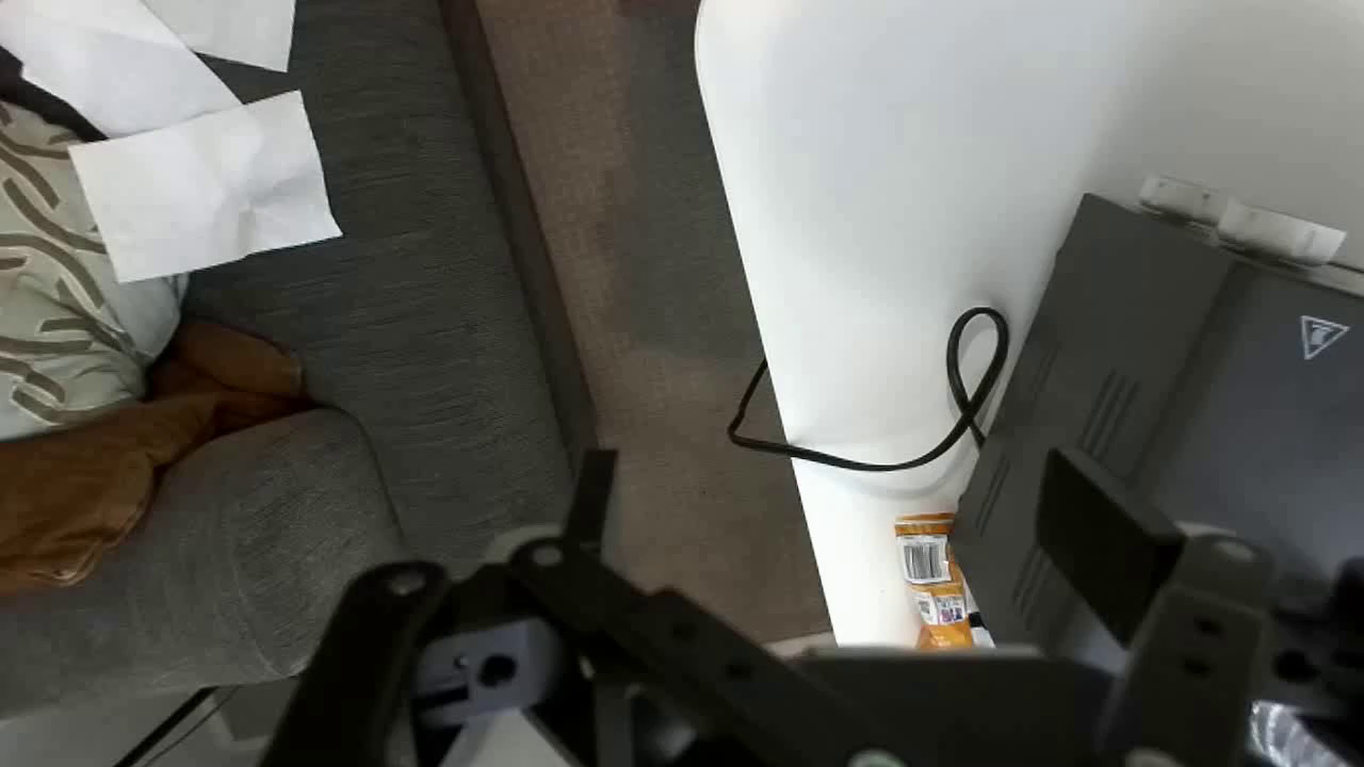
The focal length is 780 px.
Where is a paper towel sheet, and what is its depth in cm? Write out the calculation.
Position in the image: (206, 188)
Opposite edges: (95, 218), (320, 163)
Span in pixels = √((320 − 95)² + (218 − 163)²) = 232 px
Physical span ≈ 25.4 cm
Depth = focal length × physical span / span in pixels = 780 × 25.4 / 232 = 85.4 cm
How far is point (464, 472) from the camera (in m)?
0.91
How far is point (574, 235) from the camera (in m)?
1.29
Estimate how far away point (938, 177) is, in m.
0.47
